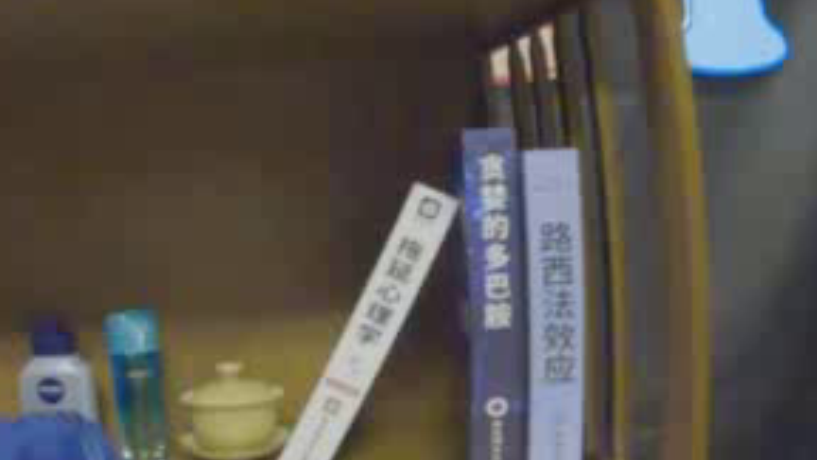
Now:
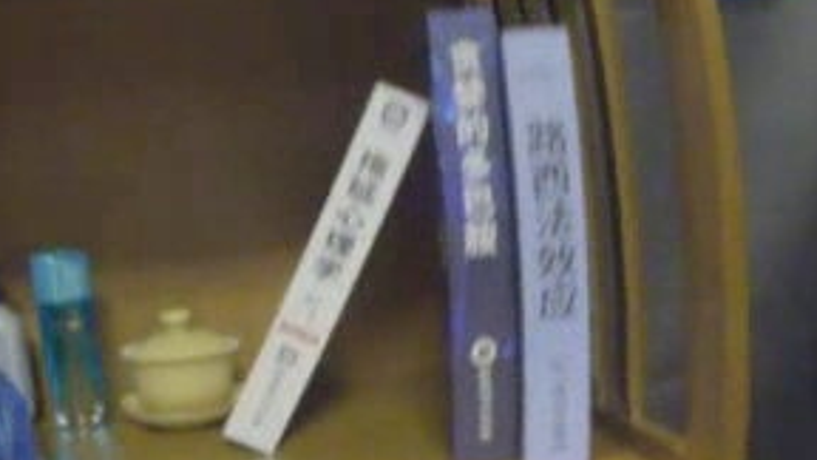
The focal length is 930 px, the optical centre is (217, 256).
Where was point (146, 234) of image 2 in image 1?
[203, 294]
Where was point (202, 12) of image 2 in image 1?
[255, 100]
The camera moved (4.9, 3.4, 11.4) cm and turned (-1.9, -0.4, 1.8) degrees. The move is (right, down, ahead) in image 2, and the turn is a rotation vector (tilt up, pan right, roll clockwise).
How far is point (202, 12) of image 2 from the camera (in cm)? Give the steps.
Match in image 1: (255, 100)
Lens distortion: too large to triangulate
Depth by eye ≈ 76.1 cm
